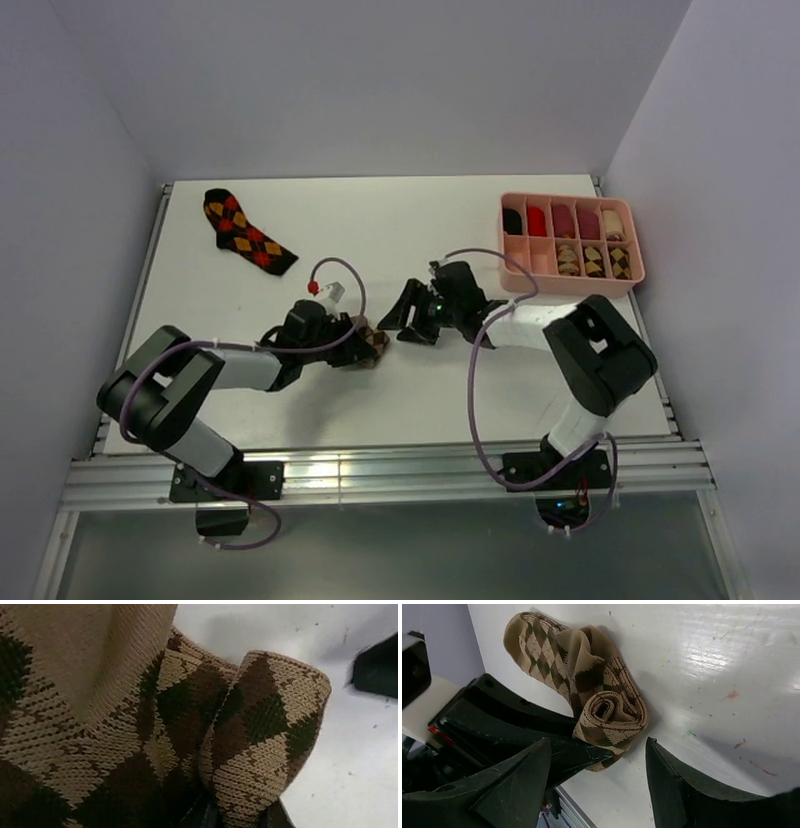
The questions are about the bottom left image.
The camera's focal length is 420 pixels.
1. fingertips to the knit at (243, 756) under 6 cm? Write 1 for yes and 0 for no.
1
